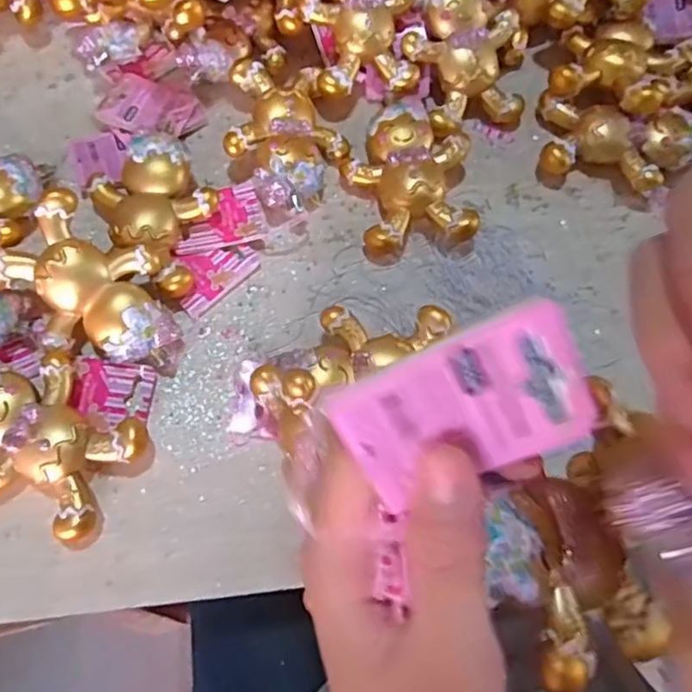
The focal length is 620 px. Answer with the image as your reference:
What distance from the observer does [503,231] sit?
43.4cm

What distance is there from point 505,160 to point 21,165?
0.330 metres

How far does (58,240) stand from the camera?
342mm

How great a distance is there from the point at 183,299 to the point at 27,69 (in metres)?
0.221

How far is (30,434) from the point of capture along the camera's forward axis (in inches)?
12.47

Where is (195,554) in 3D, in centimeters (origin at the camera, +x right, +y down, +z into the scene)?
(-8.4, 11.5, 33.9)

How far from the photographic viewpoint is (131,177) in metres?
0.384

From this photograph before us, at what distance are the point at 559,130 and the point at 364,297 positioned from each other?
19.6 cm

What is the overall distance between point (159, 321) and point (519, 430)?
0.799 ft

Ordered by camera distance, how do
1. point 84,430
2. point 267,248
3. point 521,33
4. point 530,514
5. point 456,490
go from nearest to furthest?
point 456,490
point 530,514
point 84,430
point 267,248
point 521,33

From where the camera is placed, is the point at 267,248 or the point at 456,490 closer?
the point at 456,490

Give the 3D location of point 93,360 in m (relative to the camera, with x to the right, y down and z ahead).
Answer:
(-0.154, 0.009, 0.361)

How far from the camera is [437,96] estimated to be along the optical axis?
45.0 cm

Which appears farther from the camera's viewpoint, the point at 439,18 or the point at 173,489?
the point at 439,18

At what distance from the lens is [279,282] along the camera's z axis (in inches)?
15.64

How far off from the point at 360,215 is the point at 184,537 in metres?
0.234

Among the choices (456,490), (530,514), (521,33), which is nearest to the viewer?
(456,490)

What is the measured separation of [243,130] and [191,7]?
3.19 inches

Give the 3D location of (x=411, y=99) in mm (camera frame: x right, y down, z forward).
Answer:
(44, -173, 434)

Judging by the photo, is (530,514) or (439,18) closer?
(530,514)

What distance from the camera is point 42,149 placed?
1.340 feet

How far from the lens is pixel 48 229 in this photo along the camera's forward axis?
0.336 metres

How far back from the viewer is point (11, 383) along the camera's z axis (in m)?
0.326
